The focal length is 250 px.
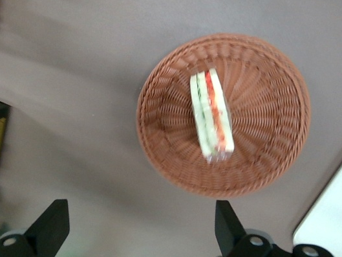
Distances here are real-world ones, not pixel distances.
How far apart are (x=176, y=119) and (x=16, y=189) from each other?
41.4 centimetres

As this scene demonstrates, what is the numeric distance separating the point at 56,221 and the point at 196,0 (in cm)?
41.4

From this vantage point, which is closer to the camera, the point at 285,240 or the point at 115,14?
the point at 115,14

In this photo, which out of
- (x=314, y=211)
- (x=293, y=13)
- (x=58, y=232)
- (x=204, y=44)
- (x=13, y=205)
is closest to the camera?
(x=58, y=232)

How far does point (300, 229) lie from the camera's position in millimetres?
549

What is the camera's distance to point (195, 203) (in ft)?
1.81

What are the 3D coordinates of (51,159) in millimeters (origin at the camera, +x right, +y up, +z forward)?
(-263, -68, 541)

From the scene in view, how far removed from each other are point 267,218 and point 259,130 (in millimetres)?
208

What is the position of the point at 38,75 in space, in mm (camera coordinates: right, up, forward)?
(-263, 105, 485)

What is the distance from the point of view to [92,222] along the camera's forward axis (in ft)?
1.93

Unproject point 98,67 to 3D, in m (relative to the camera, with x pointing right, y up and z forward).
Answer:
(-0.139, 0.118, 0.473)

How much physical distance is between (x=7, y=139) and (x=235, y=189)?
1.606 ft

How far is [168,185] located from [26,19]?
1.410 feet

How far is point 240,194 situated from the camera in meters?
0.47

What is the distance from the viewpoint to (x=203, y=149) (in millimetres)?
381

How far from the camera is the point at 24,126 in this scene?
0.52m

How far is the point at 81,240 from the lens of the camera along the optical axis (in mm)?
605

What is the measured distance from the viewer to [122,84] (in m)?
0.48

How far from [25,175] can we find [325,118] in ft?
2.09

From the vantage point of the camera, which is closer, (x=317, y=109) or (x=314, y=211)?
(x=317, y=109)

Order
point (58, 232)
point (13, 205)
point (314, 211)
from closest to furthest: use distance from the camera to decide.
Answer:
point (58, 232)
point (314, 211)
point (13, 205)

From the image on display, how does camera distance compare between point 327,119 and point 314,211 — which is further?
point 314,211

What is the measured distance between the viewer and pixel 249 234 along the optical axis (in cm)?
11.1
